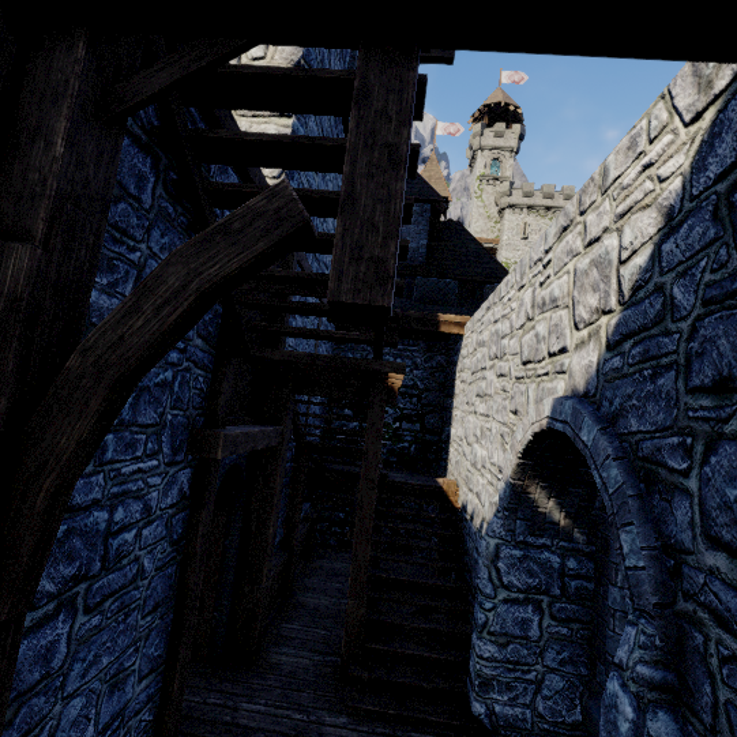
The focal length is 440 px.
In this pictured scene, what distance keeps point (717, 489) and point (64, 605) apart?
369 cm

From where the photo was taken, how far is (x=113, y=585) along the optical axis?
10.4 ft

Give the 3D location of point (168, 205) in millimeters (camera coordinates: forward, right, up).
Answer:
(3277, -1541, 1260)

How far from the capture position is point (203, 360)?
4227 mm

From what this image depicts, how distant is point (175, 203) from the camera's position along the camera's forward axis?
3372 mm

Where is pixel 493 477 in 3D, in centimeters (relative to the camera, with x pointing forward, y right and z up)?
(642, 181, -157)

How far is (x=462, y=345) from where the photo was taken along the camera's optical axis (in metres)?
10.7

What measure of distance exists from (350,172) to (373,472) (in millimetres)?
5118

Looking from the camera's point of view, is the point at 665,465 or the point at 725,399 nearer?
the point at 725,399

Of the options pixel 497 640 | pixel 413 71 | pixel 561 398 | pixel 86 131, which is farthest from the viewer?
pixel 497 640

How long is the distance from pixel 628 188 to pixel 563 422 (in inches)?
76.0

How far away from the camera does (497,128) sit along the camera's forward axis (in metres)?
59.1

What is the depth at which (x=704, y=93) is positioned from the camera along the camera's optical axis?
8.24ft

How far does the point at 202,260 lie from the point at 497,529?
497 centimetres

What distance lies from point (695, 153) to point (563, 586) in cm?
476

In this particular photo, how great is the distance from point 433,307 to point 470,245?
5.03 m

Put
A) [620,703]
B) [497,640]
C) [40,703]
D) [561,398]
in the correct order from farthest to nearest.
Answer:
[497,640] → [561,398] → [40,703] → [620,703]

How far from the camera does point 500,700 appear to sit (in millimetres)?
5220

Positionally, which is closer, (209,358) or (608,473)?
(608,473)

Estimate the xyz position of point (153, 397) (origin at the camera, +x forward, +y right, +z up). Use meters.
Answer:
(3.40, -1.70, -0.22)

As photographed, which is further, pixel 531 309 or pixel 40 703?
pixel 531 309

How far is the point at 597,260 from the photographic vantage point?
3.71 metres

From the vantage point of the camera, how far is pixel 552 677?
5.22 meters
